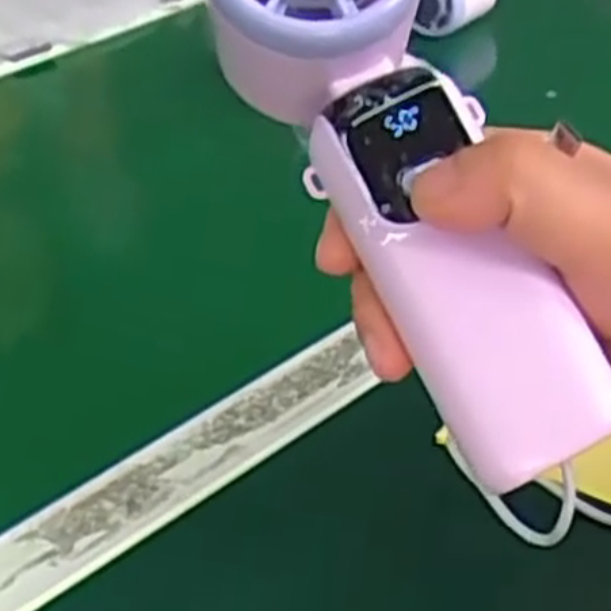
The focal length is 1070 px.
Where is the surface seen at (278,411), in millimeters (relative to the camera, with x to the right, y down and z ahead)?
(-12, 46, 468)

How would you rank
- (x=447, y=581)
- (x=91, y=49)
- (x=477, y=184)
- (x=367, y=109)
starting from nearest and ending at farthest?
(x=477, y=184) < (x=367, y=109) < (x=447, y=581) < (x=91, y=49)

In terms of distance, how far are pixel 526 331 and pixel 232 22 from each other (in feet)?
0.336

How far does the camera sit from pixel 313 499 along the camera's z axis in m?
0.428

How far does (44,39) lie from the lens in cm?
82.4

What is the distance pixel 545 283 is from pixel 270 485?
0.685ft

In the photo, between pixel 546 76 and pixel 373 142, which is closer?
pixel 373 142

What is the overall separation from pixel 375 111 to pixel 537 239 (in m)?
0.053

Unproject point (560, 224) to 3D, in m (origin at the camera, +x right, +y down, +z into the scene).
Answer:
(0.058, -0.019, 0.243)

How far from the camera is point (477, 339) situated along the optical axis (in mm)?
252

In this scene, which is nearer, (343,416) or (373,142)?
(373,142)

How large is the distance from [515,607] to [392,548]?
5.7 cm

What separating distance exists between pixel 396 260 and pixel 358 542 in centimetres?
20.0

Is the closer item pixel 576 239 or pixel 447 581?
pixel 576 239

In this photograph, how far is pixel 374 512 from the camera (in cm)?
42.6

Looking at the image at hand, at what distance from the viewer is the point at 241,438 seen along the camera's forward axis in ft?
1.502

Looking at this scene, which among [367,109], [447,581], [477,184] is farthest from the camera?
[447,581]

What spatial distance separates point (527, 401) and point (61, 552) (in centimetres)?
23.3

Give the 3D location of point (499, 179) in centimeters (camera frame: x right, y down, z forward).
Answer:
(4.4, -2.9, 24.0)

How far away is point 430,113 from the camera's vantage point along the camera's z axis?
0.264 m

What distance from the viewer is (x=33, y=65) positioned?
82.9 cm

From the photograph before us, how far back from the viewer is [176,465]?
0.449 m

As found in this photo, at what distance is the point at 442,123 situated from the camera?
0.264 meters
